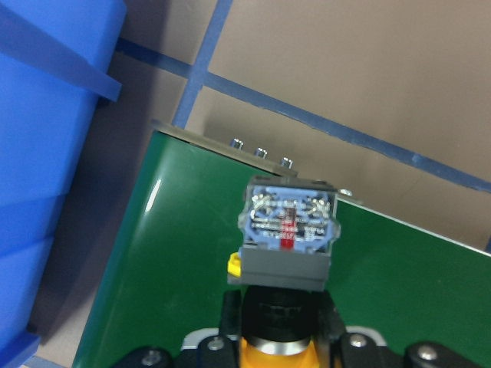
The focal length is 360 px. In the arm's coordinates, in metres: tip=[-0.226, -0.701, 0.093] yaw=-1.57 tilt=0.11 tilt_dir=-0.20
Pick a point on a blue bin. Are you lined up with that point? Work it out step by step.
Blue bin: at (57, 42)
Going straight down, the gripper lands at: (275, 312)
Gap right in the picture ≈ -0.097 m
Gap up in the picture ≈ 0.124 m
Picture right, in the arm's axes = (cos(yaw), sin(yaw)) = (cos(-1.57), sin(-1.57)) = (0.001, -1.000)
Picture up, in the arm's axes = (-sin(yaw), cos(yaw)) = (1.000, 0.001)
Move = gap right × picture right + gap up × picture up = -0.097 × (0.001, -1.000) + 0.124 × (1.000, 0.001) = (0.124, 0.097) m
Goal = tip + move = (-0.226, -0.701) + (0.124, 0.097) = (-0.102, -0.604) m
Length of the move = √(0.124² + 0.097²) = 0.157 m
Lined up (within 0.02 m)? 0.157 ≥ 0.02, so no
